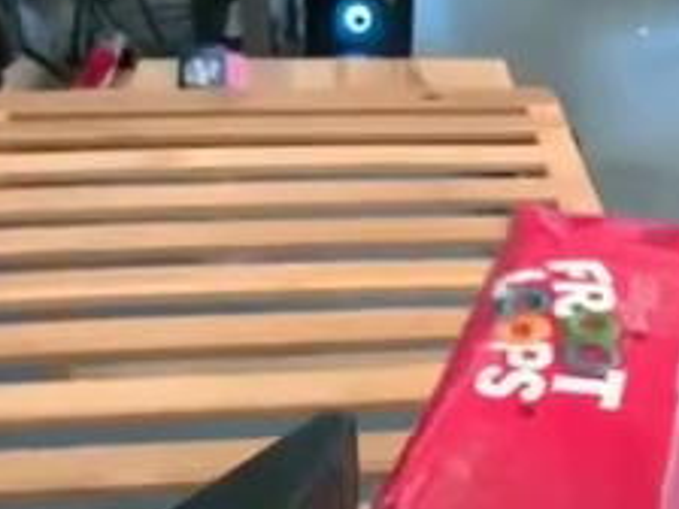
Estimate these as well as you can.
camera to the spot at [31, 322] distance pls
The camera is 0.35 m from the spot at [31, 322].

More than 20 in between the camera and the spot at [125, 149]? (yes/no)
No

